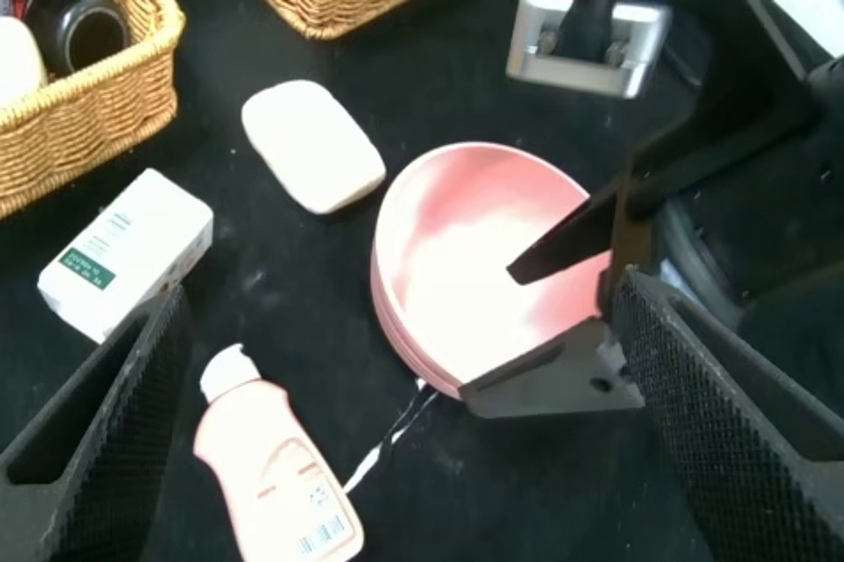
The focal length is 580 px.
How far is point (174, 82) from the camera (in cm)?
35.9
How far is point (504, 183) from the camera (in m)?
0.333
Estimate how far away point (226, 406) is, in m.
0.268
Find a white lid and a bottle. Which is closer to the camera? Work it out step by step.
White lid: at (231, 369), depth ≈ 27.9 cm
Bottle: at (298, 530), depth ≈ 25.2 cm
Comparison: 25.2 < 27.9
Closer: bottle
